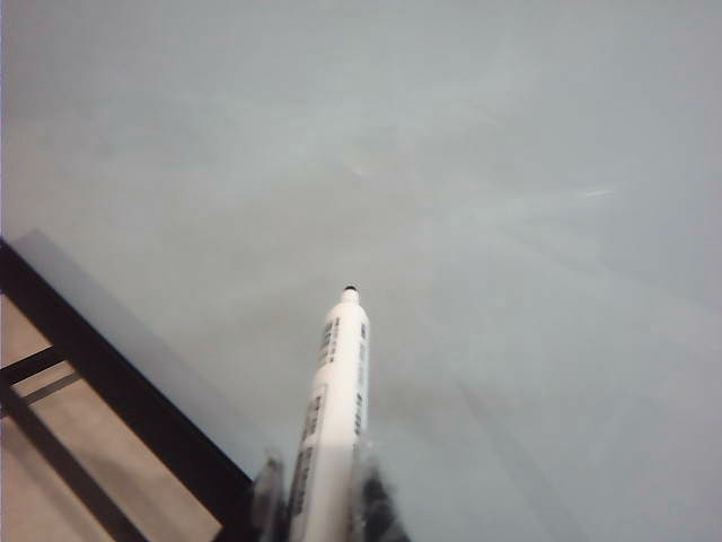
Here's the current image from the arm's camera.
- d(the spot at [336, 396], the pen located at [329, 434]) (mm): 13
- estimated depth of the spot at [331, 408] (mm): 123
